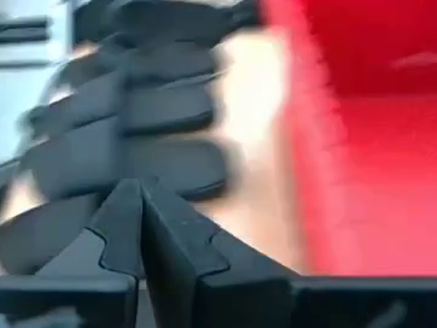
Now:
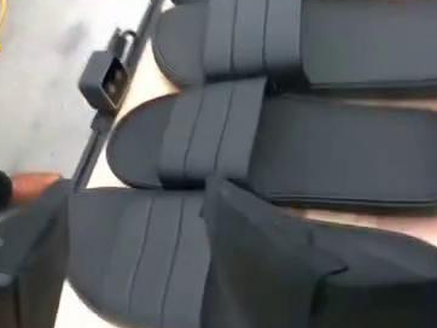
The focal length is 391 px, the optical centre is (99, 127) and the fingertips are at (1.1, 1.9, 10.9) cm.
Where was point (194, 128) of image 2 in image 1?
[56, 228]
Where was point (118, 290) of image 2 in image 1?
out of view
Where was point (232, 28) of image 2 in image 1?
[79, 159]
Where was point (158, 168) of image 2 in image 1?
[32, 259]
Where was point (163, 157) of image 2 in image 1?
[35, 250]
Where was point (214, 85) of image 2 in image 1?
[69, 197]
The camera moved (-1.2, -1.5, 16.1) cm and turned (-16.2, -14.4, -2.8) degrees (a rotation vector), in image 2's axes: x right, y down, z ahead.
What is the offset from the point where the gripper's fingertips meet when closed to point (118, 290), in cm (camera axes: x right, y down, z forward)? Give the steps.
Same point in image 1: out of view, so can't triangulate
Depth ≈ 25.6 cm
Right of the camera = (x − centre x) × depth / focal length = (118 − 99) × 25.6 / 391 = 1.2 cm
Down from the camera = (y − centre y) × depth / focal length = (290 − 127) × 25.6 / 391 = 10.7 cm
From the fingertips = (right, down, depth) − fingertips = (1.2, 10.7, 25.6) − (1.1, 1.9, 10.9) = (0.1, 8.8, 14.7) cm
Between the fingers? no
